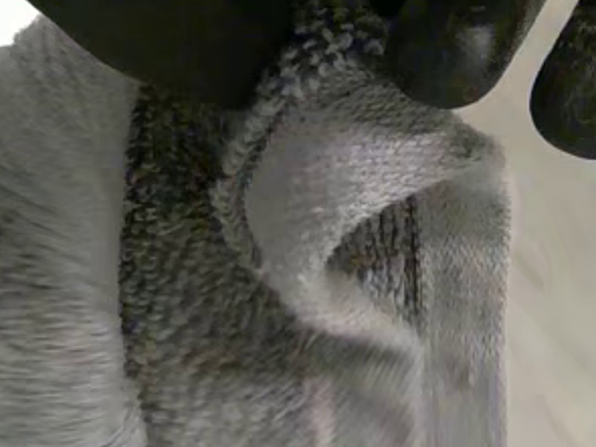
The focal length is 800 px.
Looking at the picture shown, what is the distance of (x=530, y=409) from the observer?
569 mm

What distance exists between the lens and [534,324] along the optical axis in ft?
1.870

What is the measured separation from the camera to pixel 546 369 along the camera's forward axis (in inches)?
22.25

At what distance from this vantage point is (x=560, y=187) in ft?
1.861
